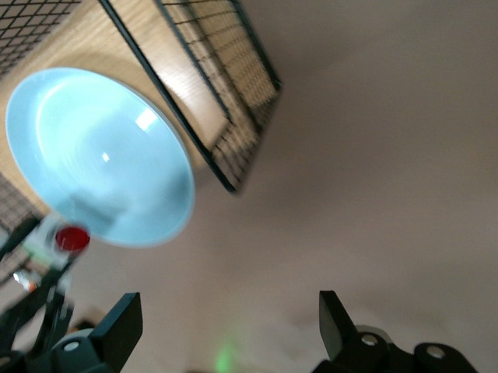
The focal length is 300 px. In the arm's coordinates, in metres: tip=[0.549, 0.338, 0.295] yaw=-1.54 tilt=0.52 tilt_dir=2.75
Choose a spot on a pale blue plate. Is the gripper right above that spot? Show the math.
Pale blue plate: pixel (104, 158)
Spot straight below the gripper: (289, 112)
Gap right in the picture ≈ -0.169 m
Gap up in the picture ≈ -0.002 m
Picture right, in the arm's axes = (cos(yaw), sin(yaw)) = (cos(-1.54), sin(-1.54)) = (0.031, -1.000)
Picture up, in the arm's axes = (-sin(yaw), cos(yaw)) = (1.000, 0.031)
Move = gap right * picture right + gap up * picture up = -0.169 * (0.031, -1.000) + (-0.002) * (1.000, 0.031) = (-0.007, 0.169) m
New position = tip + move = (0.549, 0.338) + (-0.007, 0.169) = (0.542, 0.507) m
Length of the move = sqrt((-0.007)^2 + 0.169^2) = 0.169 m
Lined up (within 0.02 m)? 0.169 >= 0.02, so no
